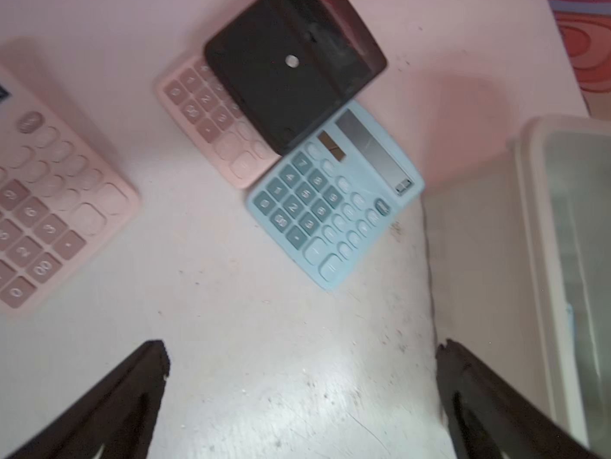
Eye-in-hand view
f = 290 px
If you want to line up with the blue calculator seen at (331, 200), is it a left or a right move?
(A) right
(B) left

A

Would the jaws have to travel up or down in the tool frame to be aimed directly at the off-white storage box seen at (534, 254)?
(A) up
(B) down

B

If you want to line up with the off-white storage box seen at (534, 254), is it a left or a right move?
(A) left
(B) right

B

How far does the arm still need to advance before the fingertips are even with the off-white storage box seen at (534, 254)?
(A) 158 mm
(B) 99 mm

B

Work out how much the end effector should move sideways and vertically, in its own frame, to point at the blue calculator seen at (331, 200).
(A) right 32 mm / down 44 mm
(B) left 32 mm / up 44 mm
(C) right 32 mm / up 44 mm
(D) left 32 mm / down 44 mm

A

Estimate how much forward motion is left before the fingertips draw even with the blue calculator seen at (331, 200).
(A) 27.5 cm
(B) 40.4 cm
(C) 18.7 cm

C

